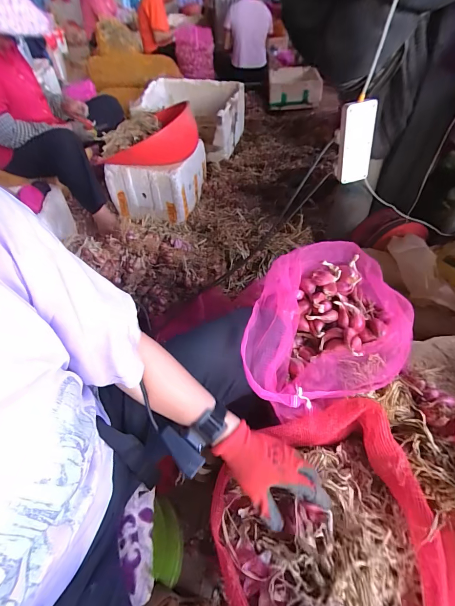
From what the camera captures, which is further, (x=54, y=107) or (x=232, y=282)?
(x=54, y=107)

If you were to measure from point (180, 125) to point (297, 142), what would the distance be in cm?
118.5

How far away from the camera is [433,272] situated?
965 millimetres

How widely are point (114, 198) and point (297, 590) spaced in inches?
66.36

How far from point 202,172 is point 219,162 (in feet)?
0.438

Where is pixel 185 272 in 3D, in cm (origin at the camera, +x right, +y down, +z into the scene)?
(-15.0, -11.1, 108.6)

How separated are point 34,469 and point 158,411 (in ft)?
0.720

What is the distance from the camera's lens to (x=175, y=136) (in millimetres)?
1415

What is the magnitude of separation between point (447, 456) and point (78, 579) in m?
0.526

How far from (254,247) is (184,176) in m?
0.610

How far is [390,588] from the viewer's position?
0.385 m

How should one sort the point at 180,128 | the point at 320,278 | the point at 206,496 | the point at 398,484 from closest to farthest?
the point at 398,484 < the point at 320,278 < the point at 206,496 < the point at 180,128

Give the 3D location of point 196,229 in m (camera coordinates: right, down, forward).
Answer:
(-0.156, -0.379, 1.553)

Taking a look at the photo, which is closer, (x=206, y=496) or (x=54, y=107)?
(x=206, y=496)

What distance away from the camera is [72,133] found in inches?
50.69

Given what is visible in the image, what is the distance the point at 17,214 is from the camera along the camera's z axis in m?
0.232

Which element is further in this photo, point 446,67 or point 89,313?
point 446,67

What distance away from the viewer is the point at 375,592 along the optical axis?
373 mm

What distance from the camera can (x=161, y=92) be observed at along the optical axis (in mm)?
1927

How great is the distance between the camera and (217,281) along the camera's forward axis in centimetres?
114.2

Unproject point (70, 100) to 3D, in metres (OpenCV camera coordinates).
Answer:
(-0.767, -0.986, 1.477)

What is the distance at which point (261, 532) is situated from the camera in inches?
17.57

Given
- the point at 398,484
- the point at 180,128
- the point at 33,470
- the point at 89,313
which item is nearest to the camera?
the point at 33,470
